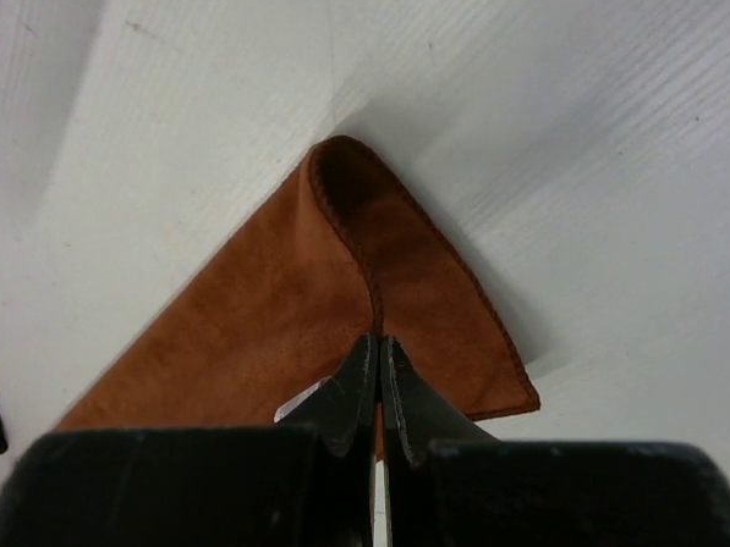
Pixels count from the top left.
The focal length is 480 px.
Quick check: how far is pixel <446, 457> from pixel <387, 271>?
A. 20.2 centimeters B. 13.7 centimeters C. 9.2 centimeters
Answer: A
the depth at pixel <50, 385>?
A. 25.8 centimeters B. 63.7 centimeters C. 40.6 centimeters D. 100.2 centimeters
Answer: C
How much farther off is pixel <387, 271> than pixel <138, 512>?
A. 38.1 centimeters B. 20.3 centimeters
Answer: B
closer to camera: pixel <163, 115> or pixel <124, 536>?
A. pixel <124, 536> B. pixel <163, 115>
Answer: A
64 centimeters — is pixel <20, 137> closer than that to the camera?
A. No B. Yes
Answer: B
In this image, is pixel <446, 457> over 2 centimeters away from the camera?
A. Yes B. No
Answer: A
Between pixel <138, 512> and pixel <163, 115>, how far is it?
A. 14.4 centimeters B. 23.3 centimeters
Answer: B
